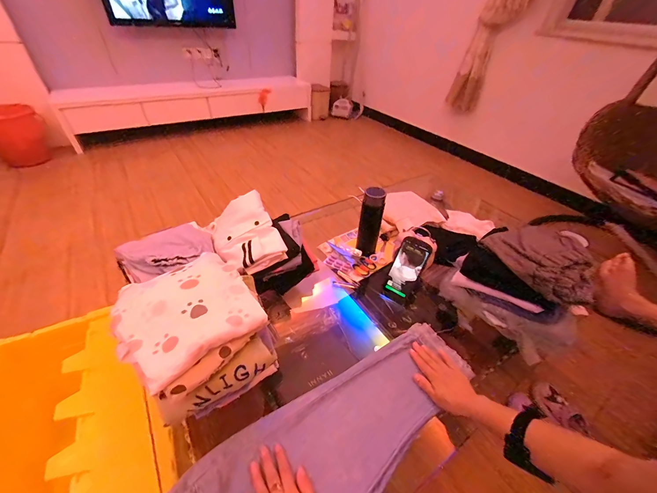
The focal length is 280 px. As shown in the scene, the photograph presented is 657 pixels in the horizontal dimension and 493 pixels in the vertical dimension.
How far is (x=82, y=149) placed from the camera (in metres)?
2.150

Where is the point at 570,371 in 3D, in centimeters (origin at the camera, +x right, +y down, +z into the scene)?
(53.7, 27.7, 62.5)

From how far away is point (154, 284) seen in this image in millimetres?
448

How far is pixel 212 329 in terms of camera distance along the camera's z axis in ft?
1.295

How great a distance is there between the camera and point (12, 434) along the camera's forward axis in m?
0.649

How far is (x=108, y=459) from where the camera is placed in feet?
1.926

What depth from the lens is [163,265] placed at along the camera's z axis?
609mm

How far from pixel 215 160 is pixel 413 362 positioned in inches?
87.40

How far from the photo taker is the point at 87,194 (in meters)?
1.781

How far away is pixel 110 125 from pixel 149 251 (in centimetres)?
227.9

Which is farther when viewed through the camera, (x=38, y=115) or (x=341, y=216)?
(x=38, y=115)

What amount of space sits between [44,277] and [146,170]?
3.319ft

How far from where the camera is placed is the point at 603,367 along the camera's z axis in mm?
595

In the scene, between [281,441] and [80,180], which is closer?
[281,441]

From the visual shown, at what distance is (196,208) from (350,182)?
109.4 centimetres

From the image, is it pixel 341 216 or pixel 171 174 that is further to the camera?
pixel 171 174

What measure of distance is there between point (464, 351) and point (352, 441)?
437 millimetres

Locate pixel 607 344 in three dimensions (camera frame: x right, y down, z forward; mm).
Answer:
(580, 205, 586)

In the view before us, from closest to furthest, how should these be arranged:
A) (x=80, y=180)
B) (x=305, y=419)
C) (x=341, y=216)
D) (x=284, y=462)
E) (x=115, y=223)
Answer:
(x=284, y=462) < (x=305, y=419) < (x=341, y=216) < (x=115, y=223) < (x=80, y=180)

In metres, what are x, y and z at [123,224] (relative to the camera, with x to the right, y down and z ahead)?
(-1.128, -0.120, 1.545)

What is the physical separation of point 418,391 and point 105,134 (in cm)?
283.3

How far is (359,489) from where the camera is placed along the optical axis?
1.488ft

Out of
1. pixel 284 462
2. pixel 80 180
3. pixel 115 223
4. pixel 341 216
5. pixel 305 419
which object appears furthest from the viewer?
pixel 80 180
